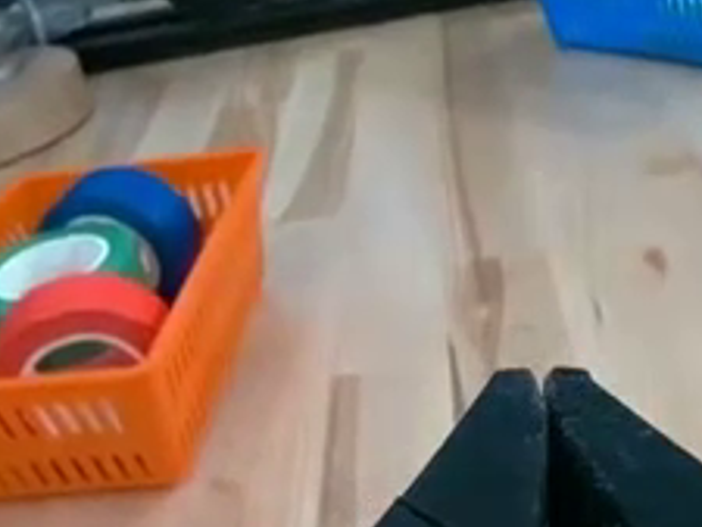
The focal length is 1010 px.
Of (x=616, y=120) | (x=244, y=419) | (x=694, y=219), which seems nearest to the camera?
(x=244, y=419)

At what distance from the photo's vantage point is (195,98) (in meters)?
0.661

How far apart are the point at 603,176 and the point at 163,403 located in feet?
0.778

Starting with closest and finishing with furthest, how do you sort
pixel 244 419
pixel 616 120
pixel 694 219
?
pixel 244 419, pixel 694 219, pixel 616 120

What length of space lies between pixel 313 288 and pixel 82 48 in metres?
0.395

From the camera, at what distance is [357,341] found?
38.7cm

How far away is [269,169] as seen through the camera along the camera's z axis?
0.540m

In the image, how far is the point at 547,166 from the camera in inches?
18.73

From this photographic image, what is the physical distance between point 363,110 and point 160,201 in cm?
20.4

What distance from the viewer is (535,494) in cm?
7.6

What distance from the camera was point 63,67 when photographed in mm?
662

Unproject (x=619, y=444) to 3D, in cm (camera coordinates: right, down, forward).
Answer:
(2.3, 1.5, 8.5)

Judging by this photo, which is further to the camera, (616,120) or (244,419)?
(616,120)

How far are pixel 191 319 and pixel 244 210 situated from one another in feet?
0.245

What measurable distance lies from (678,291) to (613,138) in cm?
13.8

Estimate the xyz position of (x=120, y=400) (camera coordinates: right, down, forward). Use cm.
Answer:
(-6.6, 4.0, 30.6)

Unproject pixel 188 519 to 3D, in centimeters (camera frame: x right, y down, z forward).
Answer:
(-4.9, 7.9, 32.3)

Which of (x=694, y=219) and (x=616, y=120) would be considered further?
(x=616, y=120)

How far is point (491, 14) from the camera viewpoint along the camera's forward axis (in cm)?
68.7

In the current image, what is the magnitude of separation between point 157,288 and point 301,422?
0.087m

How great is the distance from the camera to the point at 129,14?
0.792 meters

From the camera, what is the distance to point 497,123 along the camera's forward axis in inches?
20.91
